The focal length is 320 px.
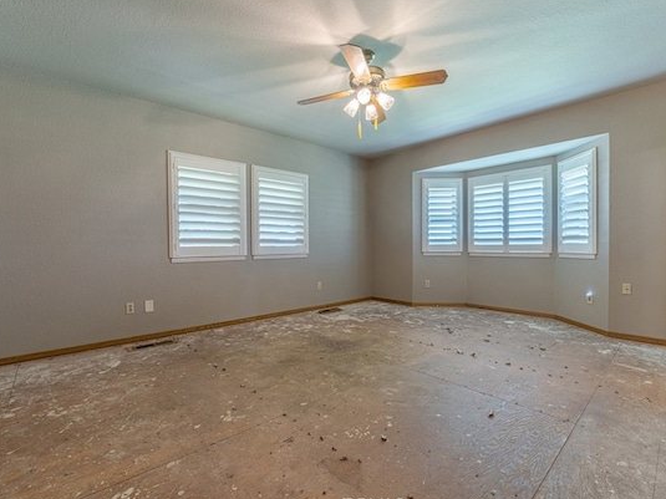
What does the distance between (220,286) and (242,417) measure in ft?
8.07

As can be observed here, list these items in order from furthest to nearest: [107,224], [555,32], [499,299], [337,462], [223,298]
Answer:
[499,299] → [223,298] → [107,224] → [555,32] → [337,462]

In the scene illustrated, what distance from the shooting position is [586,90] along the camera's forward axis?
11.1ft

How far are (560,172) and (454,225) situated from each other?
5.24ft

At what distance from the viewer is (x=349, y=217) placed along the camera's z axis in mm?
5757

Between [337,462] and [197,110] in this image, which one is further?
[197,110]

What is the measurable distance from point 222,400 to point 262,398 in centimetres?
27

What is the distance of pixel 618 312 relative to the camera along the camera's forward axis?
3.56 meters

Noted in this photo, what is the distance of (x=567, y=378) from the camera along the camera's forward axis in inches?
97.6

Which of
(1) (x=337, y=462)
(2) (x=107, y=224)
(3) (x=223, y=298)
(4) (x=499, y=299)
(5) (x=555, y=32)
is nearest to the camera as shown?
(1) (x=337, y=462)

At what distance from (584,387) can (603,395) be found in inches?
4.8

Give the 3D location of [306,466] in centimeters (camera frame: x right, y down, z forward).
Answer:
(-13, 103, 152)

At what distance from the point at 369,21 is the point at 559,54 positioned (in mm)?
1698

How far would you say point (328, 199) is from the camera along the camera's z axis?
541 centimetres

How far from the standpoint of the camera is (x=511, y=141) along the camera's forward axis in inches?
169

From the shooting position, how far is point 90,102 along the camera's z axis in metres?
3.23

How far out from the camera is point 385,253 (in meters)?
5.89

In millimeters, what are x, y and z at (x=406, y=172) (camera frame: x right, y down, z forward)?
(1247, -1313, 5514)

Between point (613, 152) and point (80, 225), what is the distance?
18.5 ft

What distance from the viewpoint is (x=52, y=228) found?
10.0 ft

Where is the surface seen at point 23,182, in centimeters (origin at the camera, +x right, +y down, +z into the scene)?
(-284, -61, 292)

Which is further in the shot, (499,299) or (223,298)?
(499,299)
